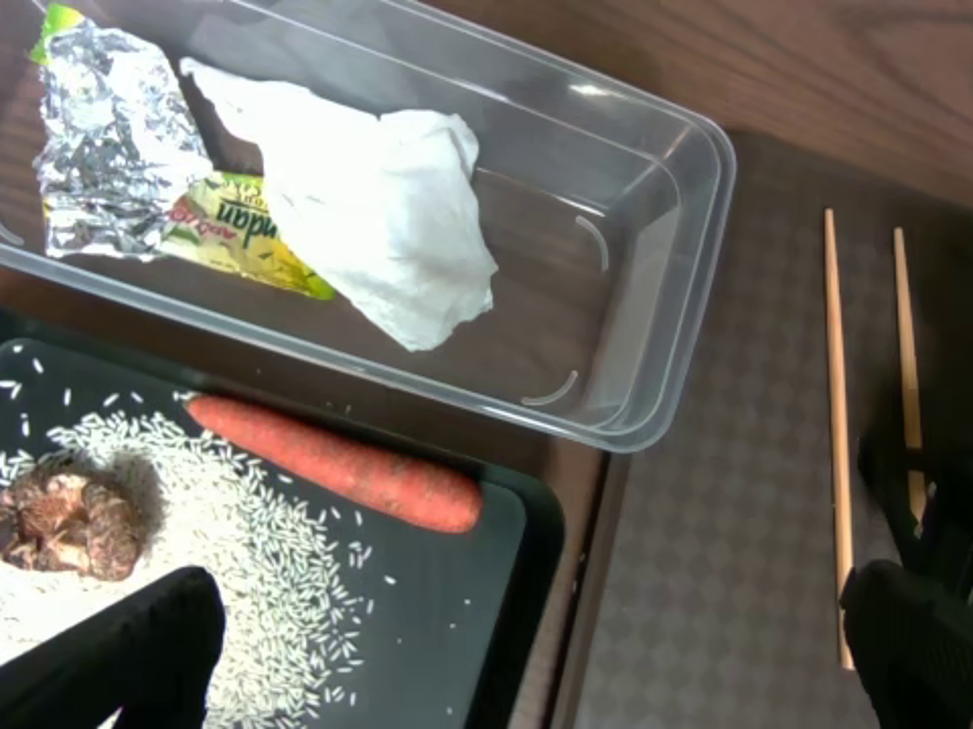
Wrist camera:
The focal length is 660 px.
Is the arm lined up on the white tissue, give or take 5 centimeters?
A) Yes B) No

B) No

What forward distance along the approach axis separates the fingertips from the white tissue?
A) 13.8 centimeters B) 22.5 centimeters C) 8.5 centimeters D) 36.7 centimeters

B) 22.5 centimeters

